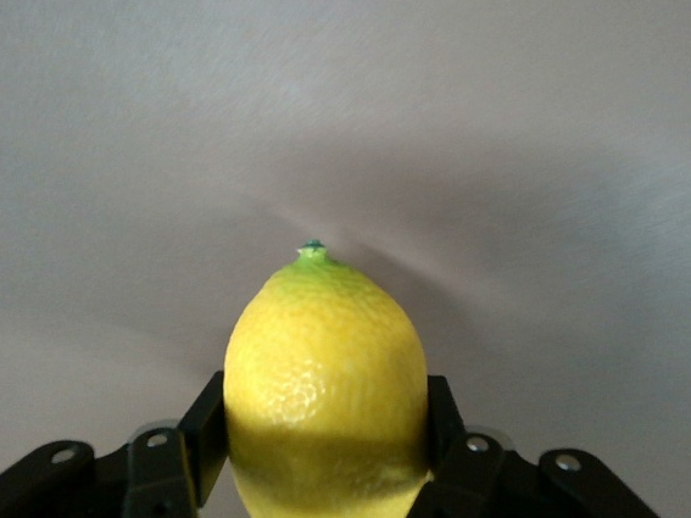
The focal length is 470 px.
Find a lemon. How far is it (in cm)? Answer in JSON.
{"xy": [324, 384], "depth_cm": 11.5}
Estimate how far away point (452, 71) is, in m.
0.17
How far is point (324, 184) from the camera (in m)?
0.18
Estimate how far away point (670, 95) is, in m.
0.17
